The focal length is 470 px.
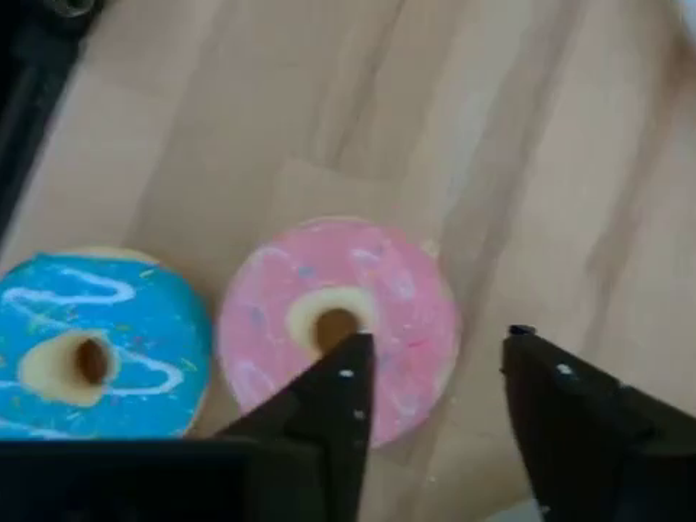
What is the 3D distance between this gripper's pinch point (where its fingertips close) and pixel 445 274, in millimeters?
79

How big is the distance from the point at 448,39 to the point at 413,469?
0.565 ft

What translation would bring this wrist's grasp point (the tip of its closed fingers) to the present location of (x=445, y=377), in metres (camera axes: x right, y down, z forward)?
(0.012, 0.021, 0.050)

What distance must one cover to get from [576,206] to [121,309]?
0.17m

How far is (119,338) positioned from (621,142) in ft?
0.66

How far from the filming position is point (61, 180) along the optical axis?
0.20 metres

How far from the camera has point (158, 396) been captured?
161mm

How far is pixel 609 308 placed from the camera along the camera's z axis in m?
0.18

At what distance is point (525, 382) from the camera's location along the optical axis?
88 mm

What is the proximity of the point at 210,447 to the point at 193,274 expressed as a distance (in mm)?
163

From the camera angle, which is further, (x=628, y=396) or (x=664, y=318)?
(x=664, y=318)

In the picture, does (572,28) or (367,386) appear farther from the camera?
(572,28)

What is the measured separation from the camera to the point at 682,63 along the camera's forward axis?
7.11 inches

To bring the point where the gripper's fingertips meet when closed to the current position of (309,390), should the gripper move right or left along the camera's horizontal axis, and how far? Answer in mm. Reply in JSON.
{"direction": "left", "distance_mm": 27}

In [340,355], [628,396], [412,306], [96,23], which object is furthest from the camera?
[96,23]

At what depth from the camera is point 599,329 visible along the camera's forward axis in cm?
17.7

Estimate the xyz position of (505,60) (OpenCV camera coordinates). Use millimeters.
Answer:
(64, -82, 186)

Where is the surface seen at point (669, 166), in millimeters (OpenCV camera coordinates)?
(131, -39, 179)

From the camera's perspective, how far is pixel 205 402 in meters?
0.19

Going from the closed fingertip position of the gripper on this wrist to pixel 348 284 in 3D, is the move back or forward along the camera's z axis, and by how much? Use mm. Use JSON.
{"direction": "forward", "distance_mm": 49}

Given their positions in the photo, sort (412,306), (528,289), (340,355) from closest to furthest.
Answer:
(340,355) < (412,306) < (528,289)

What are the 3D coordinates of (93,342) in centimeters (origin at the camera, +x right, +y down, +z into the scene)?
(-9.2, 3.0, 18.0)

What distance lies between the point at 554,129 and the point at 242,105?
12.7cm

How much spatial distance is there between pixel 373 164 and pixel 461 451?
0.12m

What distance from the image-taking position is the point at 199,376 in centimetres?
16.6

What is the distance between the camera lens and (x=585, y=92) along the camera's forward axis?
0.600ft

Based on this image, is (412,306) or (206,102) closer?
(412,306)
